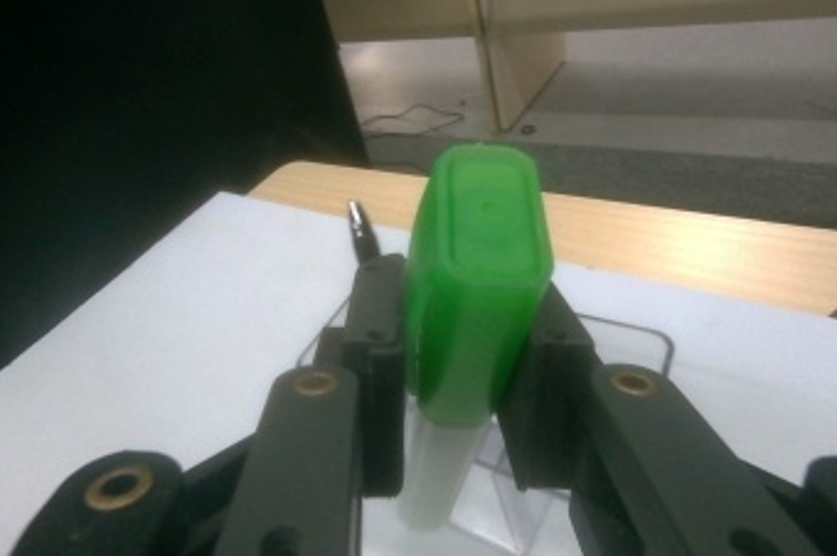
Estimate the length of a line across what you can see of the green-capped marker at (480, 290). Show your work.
Real size ≈ 4.8 cm
Edge pixels: (480, 143), (480, 424)
Size in pixels = 424 - 143 = 281 px
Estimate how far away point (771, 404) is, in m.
0.254
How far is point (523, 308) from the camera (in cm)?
7.2
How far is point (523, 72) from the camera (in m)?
1.842
